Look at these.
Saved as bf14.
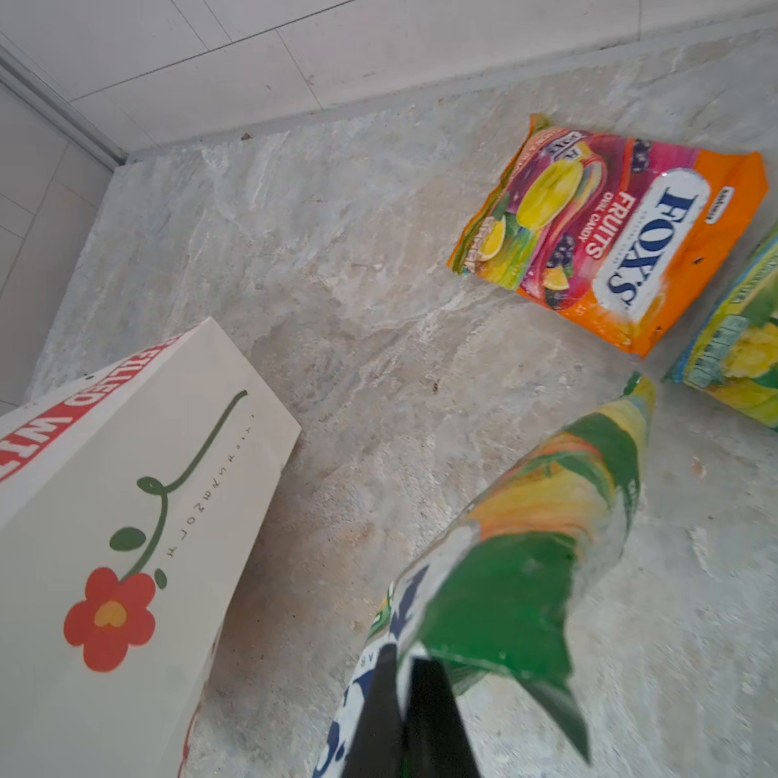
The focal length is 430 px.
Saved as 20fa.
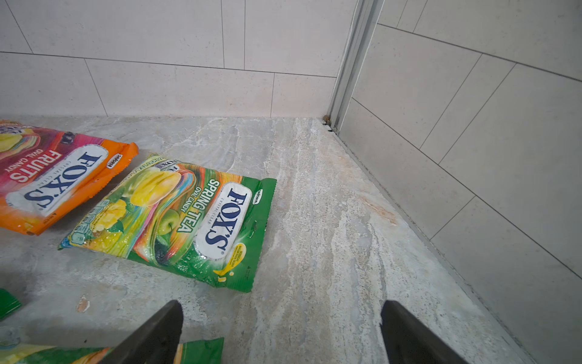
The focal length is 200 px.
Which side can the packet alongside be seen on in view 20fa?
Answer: Left
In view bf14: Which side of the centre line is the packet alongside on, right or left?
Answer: Right
